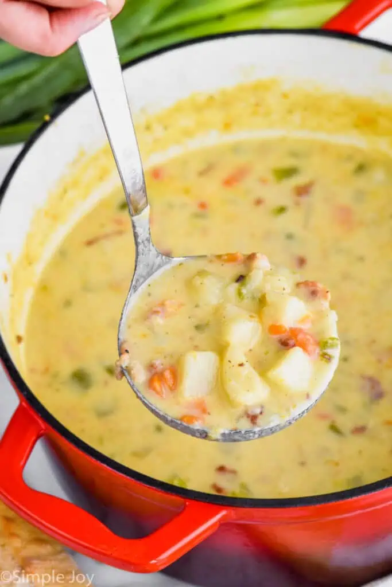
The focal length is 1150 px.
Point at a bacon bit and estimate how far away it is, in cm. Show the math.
Position in the image: (104, 237)
Endpoints: (84, 243), (124, 230)
Apparent size = √((124 - 84)² + (243 - 230)²) = 42 px
Physical size ≈ 2.3 cm
Distance = focal length × physical size / apparent size = 1150 × 2.3 / 42 = 63.0 cm
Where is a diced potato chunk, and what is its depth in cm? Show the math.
Position in the image: (242, 380)
Endpoints: (226, 350), (256, 404)
Apparent size = √((256 - 226)² + (404 - 350)²) = 62 px
Physical size ≈ 2.5 cm
Distance = focal length × physical size / apparent size = 1150 × 2.5 / 62 = 46.4 cm
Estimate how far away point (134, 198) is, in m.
0.511
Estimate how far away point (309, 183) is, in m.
0.652
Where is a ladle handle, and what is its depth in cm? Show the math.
Position in the image: (115, 110)
Endpoints: (93, 28), (139, 212)
Apparent size = √((139 - 93)² + (212 - 28)²) = 190 px
Physical size ≈ 7.9 cm
Distance = focal length × physical size / apparent size = 1150 × 7.9 / 190 = 47.8 cm
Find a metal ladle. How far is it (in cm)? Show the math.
Position in the image: (140, 210)
Endpoints: (87, 34), (219, 439)
Apparent size = √((219 - 87)² + (439 - 34)²) = 426 px
Physical size ≈ 18.0 cm
Distance = focal length × physical size / apparent size = 1150 × 18.0 / 426 = 48.6 cm
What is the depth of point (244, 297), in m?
0.502
